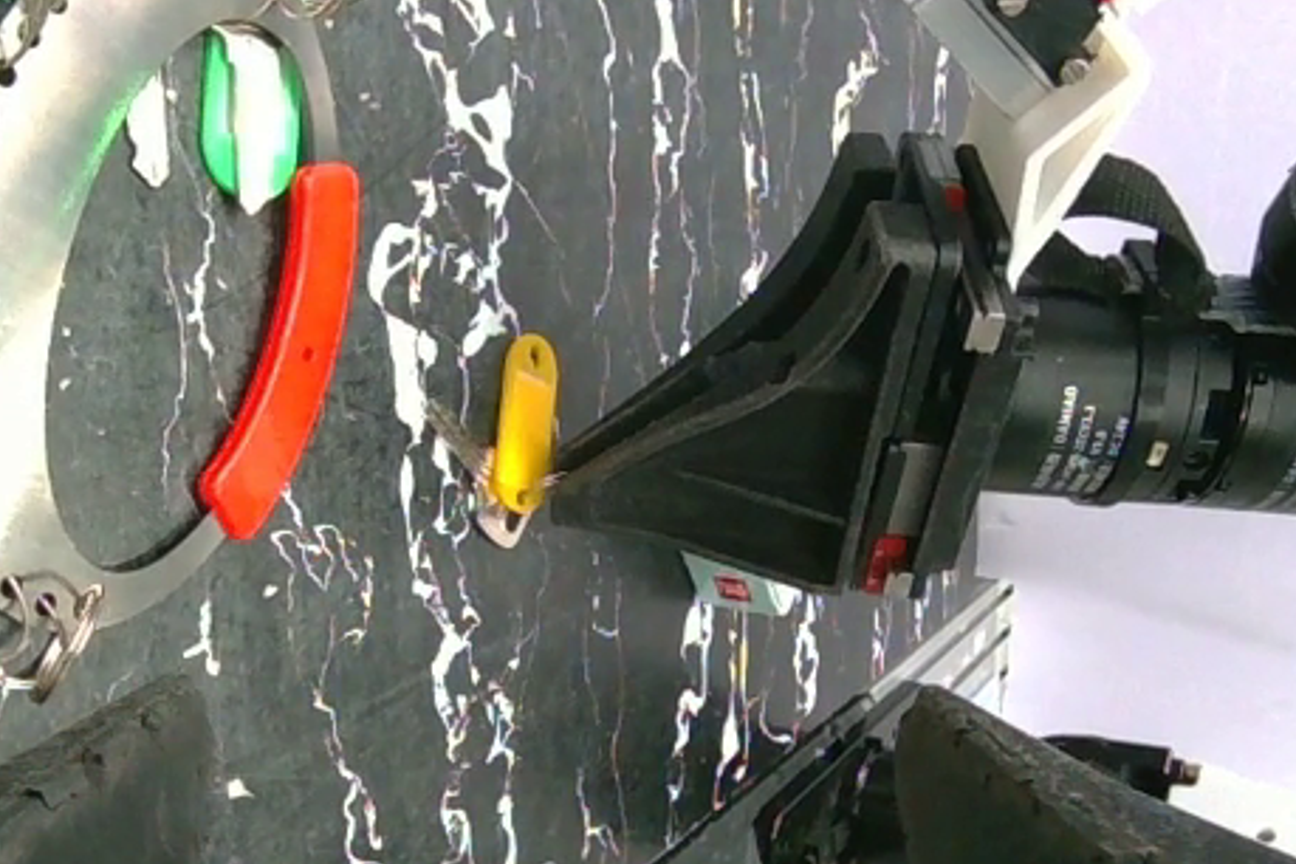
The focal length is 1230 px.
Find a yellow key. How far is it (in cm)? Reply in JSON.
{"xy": [526, 376], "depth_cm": 33.1}
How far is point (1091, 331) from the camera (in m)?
0.278
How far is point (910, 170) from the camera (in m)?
0.277
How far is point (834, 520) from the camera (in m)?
0.310
